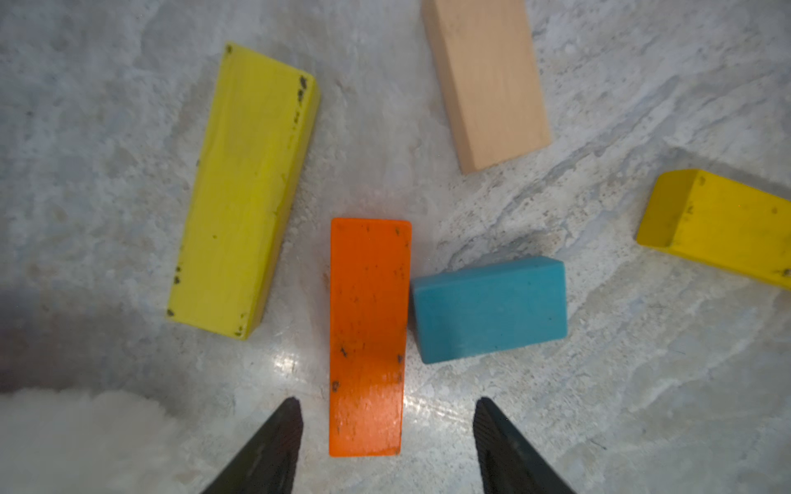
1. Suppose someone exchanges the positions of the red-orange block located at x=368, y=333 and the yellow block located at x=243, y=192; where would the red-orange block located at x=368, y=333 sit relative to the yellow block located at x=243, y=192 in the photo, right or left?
left
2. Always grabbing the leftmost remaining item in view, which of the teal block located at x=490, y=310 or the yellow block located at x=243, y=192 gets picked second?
the teal block
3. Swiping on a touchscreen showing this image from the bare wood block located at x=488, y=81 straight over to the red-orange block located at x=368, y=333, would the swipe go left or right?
left
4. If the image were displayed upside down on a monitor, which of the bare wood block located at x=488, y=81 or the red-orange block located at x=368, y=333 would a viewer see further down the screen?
the bare wood block
